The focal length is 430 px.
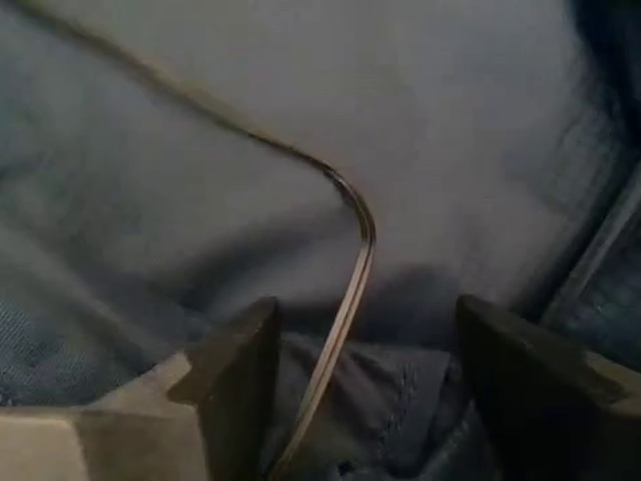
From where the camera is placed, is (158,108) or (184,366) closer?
(184,366)

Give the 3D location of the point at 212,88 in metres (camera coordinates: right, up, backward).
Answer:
(-0.027, 0.039, -0.111)

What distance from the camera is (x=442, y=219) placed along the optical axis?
0.12 m

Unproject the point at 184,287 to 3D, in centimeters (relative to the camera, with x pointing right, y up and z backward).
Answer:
(-3.4, -1.2, -11.0)

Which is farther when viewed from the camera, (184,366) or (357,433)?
(357,433)

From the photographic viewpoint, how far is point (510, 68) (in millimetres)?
126

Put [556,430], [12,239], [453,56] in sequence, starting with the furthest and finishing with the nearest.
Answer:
[453,56] → [12,239] → [556,430]

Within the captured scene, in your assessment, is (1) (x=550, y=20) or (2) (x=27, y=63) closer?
(2) (x=27, y=63)

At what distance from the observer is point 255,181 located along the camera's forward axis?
113 millimetres

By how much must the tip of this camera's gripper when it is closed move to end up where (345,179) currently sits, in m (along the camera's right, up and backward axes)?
(-0.006, 0.035, -0.007)

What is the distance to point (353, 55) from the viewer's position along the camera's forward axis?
11.7 cm

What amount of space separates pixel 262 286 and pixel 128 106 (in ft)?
0.18

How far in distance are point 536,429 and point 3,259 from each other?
4.52 inches

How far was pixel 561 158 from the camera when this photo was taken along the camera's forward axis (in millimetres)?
128

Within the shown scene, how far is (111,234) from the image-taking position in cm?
10.8

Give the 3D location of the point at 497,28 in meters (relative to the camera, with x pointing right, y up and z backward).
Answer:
(0.052, 0.062, -0.125)

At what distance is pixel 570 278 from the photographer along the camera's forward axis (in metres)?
0.13

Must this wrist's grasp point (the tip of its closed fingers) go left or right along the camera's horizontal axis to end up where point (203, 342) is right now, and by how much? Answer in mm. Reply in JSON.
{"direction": "left", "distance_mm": 34}

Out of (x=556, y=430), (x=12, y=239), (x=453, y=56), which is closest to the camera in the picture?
(x=556, y=430)

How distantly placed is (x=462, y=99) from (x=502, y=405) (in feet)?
0.27

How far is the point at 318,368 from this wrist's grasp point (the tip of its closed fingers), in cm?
2.0

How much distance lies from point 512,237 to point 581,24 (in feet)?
0.23

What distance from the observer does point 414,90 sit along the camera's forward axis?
0.12 metres

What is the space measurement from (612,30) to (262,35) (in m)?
0.11

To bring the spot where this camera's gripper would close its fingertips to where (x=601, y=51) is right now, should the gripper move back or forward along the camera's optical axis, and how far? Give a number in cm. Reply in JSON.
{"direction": "forward", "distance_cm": 2.2}

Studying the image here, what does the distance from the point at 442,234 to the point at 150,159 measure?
80 millimetres

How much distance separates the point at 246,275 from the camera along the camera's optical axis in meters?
0.11
